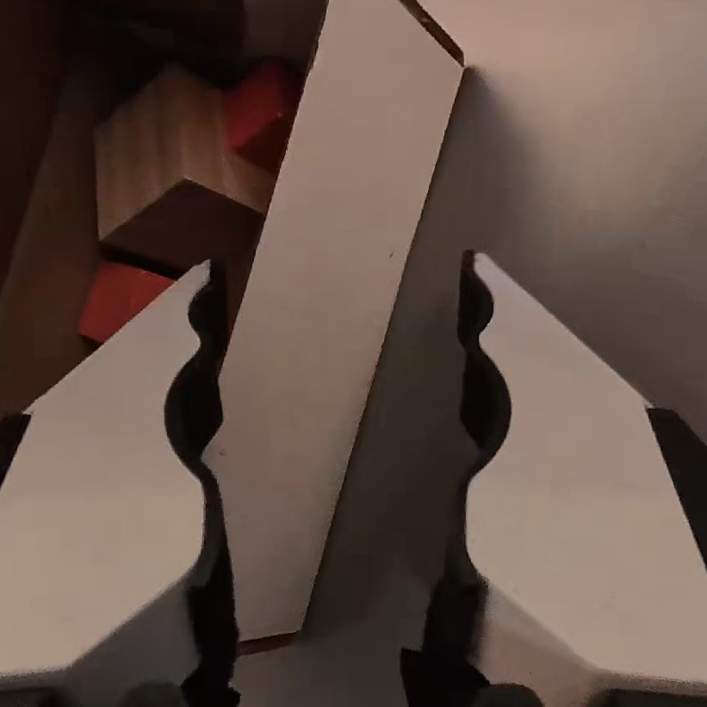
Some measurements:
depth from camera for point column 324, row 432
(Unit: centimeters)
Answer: 16
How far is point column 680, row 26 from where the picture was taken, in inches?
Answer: 6
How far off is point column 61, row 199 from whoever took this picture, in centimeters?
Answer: 20
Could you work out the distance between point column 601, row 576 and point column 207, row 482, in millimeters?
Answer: 45
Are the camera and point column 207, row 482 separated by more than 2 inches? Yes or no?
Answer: Yes.
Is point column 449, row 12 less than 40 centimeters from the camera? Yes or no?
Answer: Yes.
